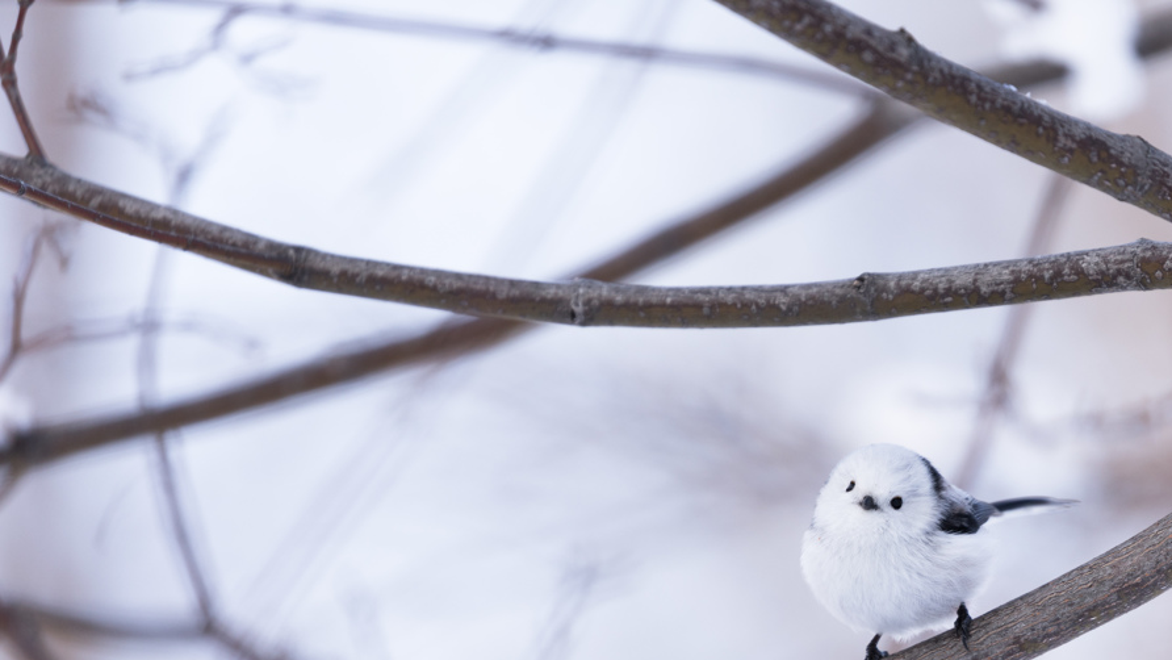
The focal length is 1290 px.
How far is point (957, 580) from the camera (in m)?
0.432
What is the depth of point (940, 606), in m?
0.431
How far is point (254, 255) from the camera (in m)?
0.368
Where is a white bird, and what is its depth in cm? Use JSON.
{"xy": [900, 546], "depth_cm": 43.8}
